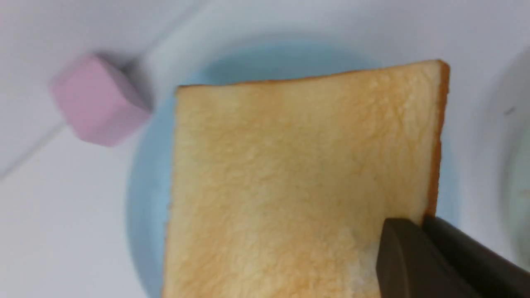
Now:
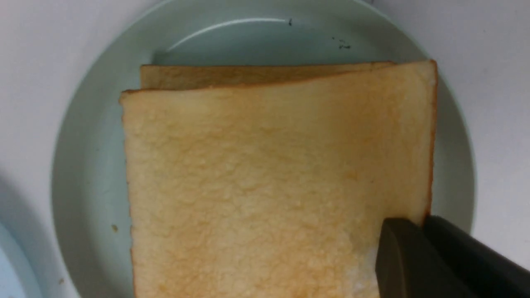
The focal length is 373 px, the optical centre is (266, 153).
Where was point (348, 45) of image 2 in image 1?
out of view
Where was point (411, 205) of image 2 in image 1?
moved
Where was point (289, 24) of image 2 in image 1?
out of view
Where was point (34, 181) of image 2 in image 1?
[465, 120]
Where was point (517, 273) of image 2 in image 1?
on the gripper
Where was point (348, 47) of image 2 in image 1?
out of view
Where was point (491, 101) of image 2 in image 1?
out of view
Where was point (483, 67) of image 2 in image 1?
out of view
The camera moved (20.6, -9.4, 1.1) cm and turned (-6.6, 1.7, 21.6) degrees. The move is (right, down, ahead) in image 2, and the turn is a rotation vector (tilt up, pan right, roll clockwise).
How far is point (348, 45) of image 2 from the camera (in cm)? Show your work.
Match in image 1: out of view, so can't triangulate
Depth by eye ≈ 16.6 cm
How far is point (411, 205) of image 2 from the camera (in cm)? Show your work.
Match in image 1: it moved, so can't triangulate
Depth by eye ≈ 11.9 cm
